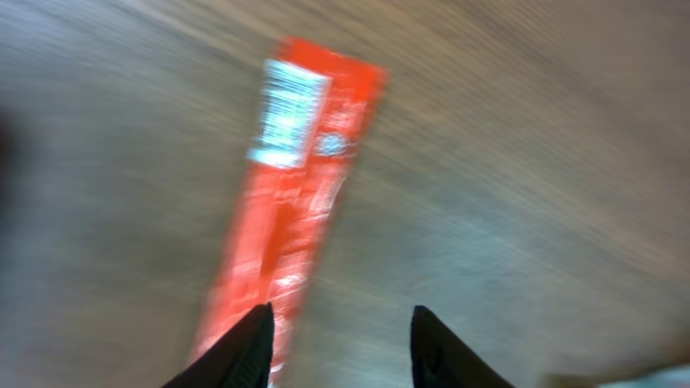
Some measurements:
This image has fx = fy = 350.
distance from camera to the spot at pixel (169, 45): 109 mm
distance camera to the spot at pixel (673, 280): 186 mm
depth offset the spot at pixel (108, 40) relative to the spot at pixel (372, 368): -46 mm
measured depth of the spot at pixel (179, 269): 123 mm
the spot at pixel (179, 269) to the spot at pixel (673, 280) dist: 245 mm
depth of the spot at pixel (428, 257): 147 mm
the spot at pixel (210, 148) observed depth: 118 mm
